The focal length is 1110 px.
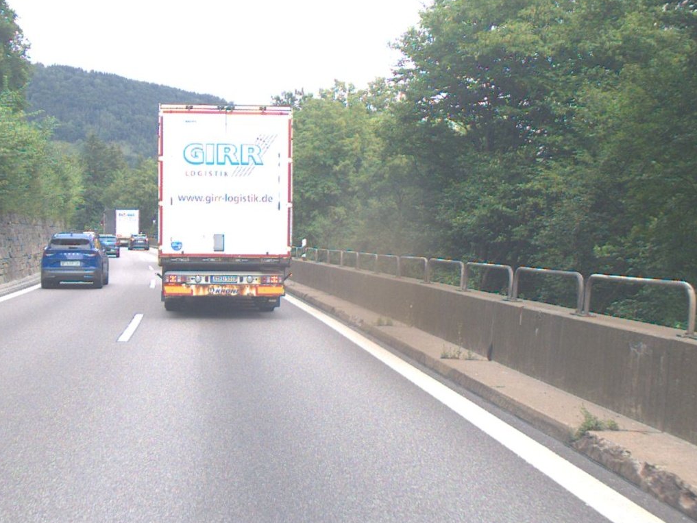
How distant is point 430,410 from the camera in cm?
1040

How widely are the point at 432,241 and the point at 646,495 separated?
31679 mm

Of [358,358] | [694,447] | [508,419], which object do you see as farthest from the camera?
[358,358]

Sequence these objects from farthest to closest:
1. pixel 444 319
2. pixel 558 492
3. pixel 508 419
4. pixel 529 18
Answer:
pixel 529 18 → pixel 444 319 → pixel 508 419 → pixel 558 492

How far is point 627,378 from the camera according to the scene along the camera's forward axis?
9.68 meters

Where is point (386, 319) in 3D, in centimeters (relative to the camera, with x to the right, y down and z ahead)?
(61, 93, 1855)

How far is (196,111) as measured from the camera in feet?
66.2

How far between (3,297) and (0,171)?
26.1ft

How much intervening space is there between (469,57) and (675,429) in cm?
2270

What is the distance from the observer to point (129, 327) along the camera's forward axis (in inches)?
742

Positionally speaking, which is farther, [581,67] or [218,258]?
[581,67]

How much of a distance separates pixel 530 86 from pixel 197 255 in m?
13.6

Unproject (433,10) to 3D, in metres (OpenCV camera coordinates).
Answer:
(2.96, -8.36, 38.86)

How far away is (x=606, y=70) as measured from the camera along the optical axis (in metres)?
32.1

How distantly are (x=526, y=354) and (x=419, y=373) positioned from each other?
1.38 m

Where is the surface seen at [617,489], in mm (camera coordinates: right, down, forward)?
(1684, 1368, 7163)

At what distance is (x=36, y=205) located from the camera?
1933 inches

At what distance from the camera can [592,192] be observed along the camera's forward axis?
28061 millimetres

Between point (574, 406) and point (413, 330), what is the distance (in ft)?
26.2

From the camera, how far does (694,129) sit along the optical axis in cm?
2157

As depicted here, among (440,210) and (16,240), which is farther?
(16,240)

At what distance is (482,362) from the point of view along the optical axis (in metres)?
13.3
